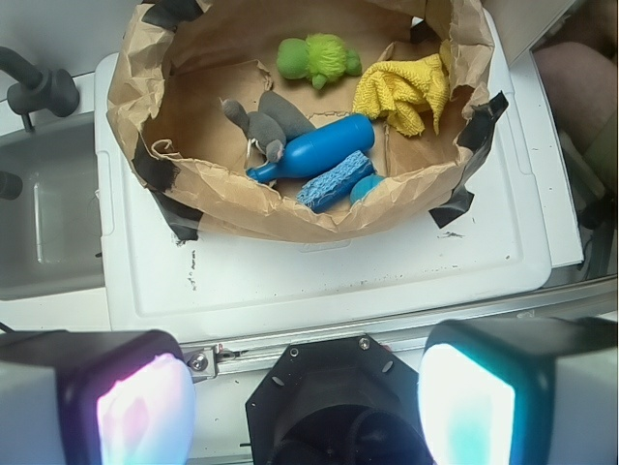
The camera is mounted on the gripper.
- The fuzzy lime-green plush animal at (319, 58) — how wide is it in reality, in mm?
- 45 mm.
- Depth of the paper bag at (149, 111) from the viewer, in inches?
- 7.6 in.
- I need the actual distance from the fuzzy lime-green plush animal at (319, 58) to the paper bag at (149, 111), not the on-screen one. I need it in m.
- 0.155 m.
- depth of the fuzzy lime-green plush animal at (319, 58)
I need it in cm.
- 26.9 cm.
